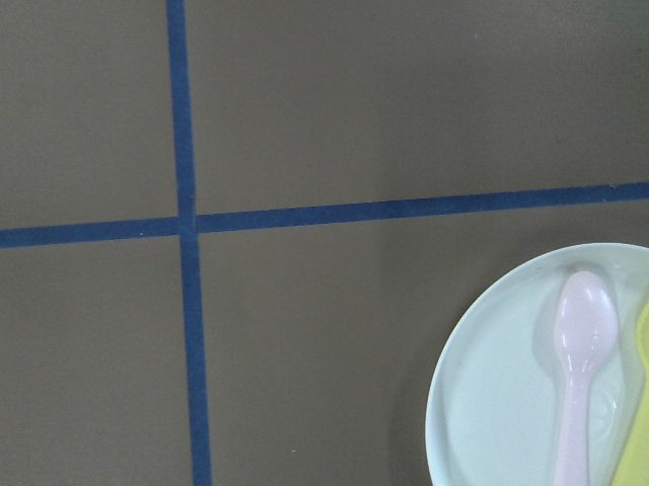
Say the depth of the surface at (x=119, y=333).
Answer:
25.6 centimeters.
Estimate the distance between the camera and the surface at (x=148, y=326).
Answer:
25.7 centimeters.
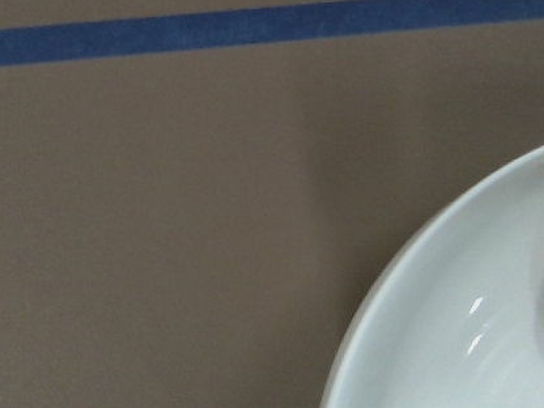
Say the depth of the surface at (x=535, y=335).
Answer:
18.7 centimeters.
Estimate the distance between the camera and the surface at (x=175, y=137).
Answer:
17.8 centimeters.
